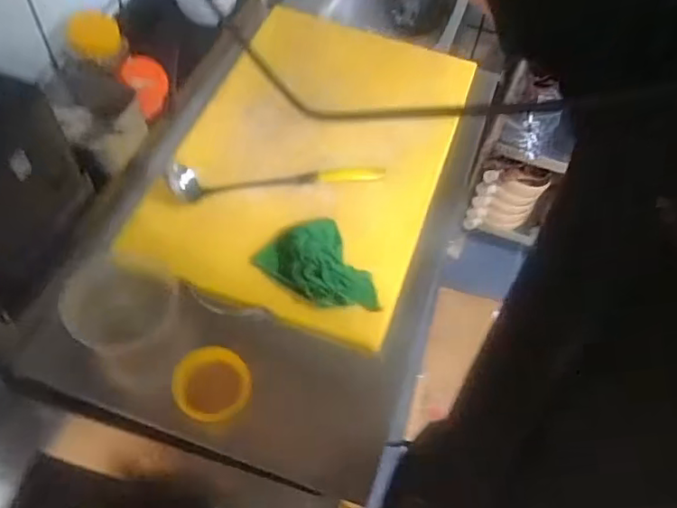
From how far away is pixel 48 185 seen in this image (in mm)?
628

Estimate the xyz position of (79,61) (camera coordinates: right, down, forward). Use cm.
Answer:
(-31.5, -23.5, 72.5)

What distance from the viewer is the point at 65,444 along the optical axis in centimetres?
70.2

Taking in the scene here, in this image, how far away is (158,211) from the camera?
85.9 cm

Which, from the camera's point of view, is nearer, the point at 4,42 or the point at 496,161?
the point at 4,42

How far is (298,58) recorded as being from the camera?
102.6 centimetres

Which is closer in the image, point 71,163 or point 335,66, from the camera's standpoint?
point 71,163

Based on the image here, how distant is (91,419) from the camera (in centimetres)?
71.1

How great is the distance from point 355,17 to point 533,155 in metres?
0.558

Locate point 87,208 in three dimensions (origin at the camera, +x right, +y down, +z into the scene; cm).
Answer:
(-28.2, -5.1, 66.9)

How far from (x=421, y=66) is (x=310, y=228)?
41.6 cm

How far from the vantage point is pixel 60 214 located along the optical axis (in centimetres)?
64.2

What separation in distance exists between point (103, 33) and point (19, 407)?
48.9 cm

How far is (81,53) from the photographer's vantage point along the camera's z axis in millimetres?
724

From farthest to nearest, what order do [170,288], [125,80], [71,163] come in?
[170,288], [125,80], [71,163]

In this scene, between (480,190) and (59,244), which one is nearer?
(59,244)

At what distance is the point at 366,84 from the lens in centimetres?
106.2

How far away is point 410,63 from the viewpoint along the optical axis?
106.5 centimetres

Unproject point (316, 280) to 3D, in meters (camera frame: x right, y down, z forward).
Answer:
(-0.029, 0.035, 0.792)

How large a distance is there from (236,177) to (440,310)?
77.4 cm

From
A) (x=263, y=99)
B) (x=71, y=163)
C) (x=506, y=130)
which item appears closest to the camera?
(x=71, y=163)

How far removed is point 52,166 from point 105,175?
0.075 meters

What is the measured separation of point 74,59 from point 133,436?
1.512 feet
